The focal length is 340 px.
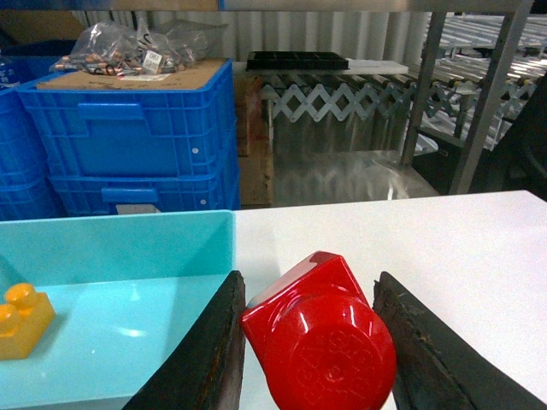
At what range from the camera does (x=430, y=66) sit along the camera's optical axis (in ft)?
4.052

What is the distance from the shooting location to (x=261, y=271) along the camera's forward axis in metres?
0.489

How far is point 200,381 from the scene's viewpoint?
6.2 centimetres

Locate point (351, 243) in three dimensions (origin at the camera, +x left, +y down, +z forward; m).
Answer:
(-0.120, 0.049, 0.561)

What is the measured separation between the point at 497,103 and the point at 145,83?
930 millimetres

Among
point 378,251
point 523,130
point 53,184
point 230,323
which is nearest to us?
point 230,323

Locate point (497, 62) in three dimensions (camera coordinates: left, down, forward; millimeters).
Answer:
(-582, -403, 907)

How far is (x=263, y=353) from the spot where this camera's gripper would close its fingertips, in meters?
0.031

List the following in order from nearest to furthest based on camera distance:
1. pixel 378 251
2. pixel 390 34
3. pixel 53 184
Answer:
pixel 378 251
pixel 53 184
pixel 390 34

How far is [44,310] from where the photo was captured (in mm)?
396

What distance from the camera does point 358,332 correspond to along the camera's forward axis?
6.9 centimetres

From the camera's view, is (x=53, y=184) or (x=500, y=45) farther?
(x=500, y=45)

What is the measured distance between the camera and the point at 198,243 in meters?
0.448

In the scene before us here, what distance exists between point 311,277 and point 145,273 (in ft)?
1.395

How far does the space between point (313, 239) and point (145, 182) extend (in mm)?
330

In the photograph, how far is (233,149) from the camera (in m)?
0.917

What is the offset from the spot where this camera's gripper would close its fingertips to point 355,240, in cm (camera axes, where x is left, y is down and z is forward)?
(-12.0, 2.2, 46.9)

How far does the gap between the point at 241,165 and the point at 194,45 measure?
0.369 metres

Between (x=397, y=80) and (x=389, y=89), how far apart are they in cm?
9.1

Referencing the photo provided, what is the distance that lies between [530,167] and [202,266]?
118.5 cm

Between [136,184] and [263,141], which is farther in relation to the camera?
[263,141]

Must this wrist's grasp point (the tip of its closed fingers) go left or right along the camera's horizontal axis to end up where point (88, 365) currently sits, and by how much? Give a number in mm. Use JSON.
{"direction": "left", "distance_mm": 209}

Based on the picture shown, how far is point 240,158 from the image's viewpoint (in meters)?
1.071

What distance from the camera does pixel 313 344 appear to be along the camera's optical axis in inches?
2.72

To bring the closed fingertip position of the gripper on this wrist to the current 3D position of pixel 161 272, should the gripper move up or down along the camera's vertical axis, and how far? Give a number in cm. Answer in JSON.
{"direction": "down", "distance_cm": 5.6}

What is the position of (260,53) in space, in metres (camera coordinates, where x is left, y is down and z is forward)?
(0.093, -0.827, 1.760)

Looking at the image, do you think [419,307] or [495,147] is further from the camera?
[495,147]
